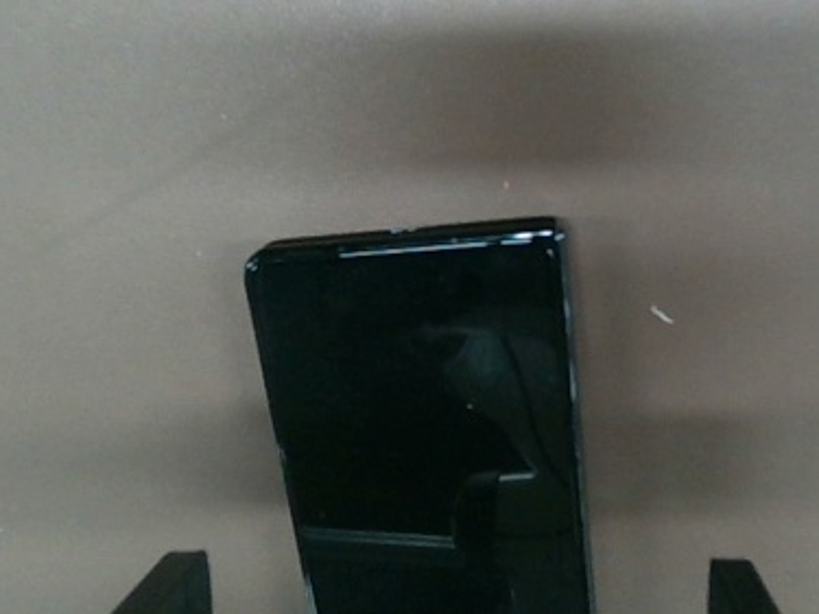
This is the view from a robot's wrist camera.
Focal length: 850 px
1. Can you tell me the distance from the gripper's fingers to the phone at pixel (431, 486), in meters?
0.038
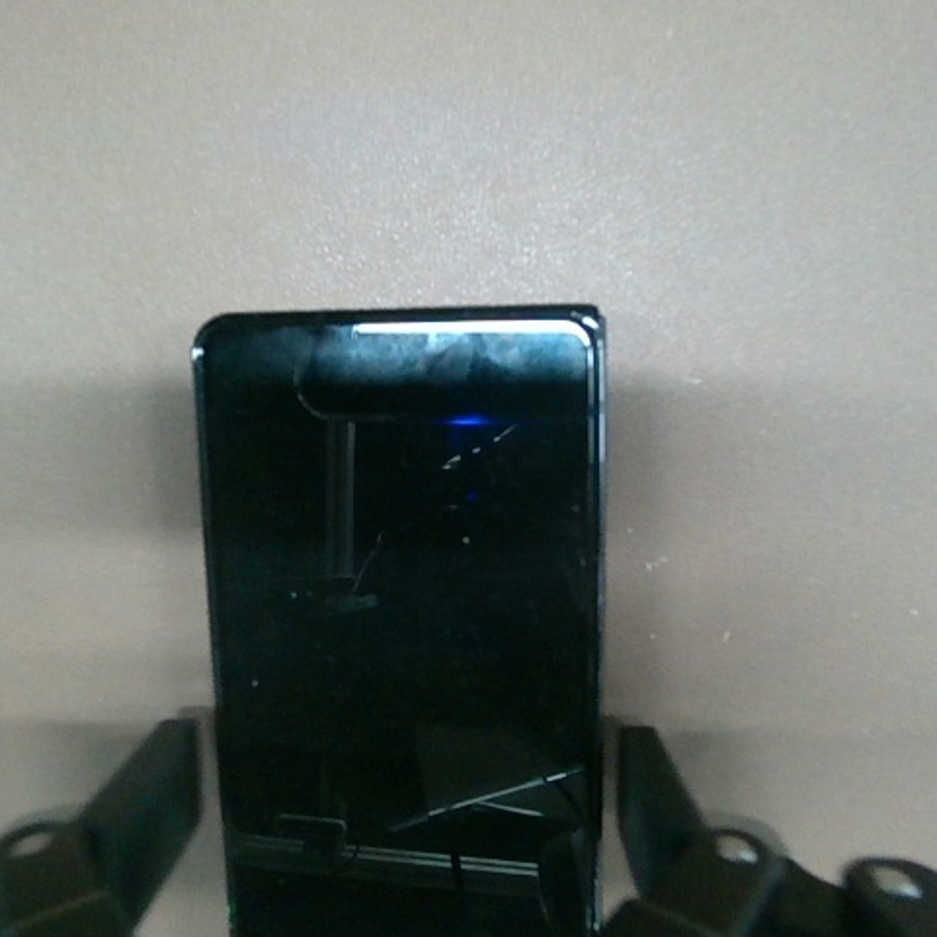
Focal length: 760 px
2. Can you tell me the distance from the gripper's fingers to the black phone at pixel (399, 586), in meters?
0.049
